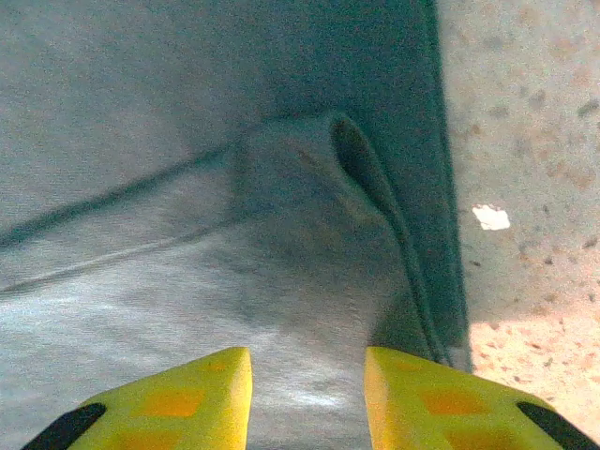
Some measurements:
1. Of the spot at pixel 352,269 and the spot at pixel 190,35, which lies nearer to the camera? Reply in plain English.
the spot at pixel 190,35
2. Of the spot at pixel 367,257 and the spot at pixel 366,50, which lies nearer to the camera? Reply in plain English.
the spot at pixel 366,50
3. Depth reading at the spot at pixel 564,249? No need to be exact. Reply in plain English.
Approximately 8 centimeters.
